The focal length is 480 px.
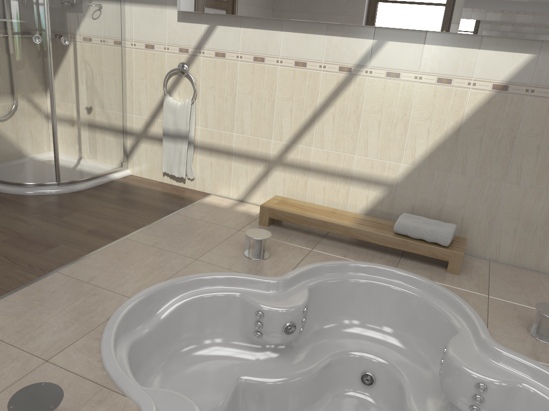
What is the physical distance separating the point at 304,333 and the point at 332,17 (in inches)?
73.5

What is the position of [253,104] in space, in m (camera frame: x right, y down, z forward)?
(-0.14, -0.71, 3.33)

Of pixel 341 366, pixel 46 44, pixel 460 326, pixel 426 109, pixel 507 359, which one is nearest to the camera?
pixel 507 359

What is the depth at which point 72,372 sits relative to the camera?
1.71 meters

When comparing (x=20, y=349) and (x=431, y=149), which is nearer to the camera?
(x=20, y=349)

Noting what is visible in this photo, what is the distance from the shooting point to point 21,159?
3.27 m

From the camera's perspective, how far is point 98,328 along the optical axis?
1959mm

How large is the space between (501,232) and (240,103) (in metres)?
1.91

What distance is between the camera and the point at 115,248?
8.73 feet

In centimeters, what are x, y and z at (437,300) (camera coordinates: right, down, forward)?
(87, 50, 252)

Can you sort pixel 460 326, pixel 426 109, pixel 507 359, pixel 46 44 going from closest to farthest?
pixel 507 359 → pixel 460 326 → pixel 426 109 → pixel 46 44

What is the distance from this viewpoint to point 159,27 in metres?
3.47

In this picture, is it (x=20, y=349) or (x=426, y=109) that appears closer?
(x=20, y=349)

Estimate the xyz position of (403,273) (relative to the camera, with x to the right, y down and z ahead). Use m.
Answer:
(0.72, 0.38, 2.65)

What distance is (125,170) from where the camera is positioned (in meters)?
3.93

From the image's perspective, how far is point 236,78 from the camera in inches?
131

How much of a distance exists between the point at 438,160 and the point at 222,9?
1.71m

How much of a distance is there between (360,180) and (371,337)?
1.03 m

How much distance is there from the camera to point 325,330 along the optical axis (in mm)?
2706

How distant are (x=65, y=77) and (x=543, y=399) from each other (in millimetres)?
3259

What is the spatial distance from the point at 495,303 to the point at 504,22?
1.48m

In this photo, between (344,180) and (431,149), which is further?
(344,180)

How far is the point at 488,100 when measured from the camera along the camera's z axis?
2721mm
